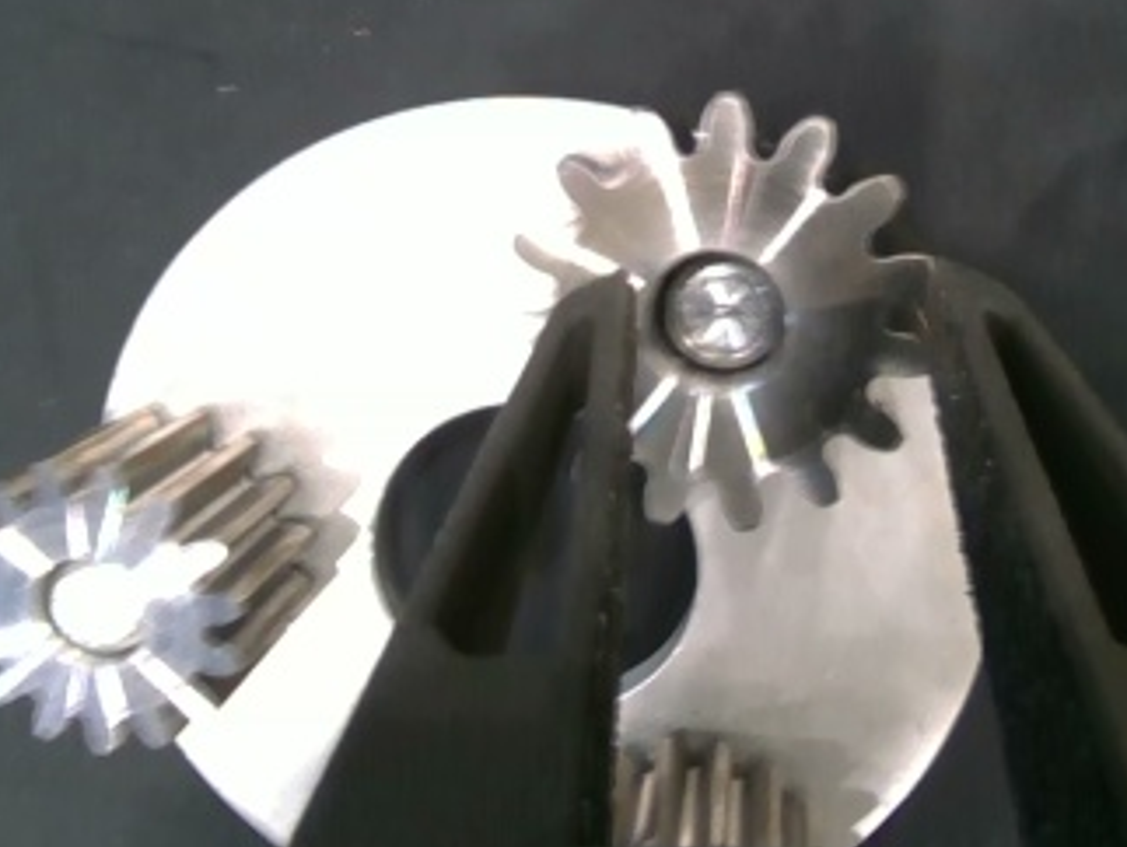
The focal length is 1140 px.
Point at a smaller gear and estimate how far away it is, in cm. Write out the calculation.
Position in the image: (138, 586)
Endpoints: (43, 463), (220, 698)
Size in pixels = √((220 - 43)² + (698 - 463)²) = 294 px
Real size ≈ 3.8 cm
Distance = focal length · real size / size in pixels = 1140 · 3.8 / 294 = 14.7 cm
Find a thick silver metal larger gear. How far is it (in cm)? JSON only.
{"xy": [729, 232], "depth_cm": 12.1}
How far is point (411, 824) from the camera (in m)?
0.067
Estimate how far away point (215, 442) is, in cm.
15.9
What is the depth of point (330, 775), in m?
0.069
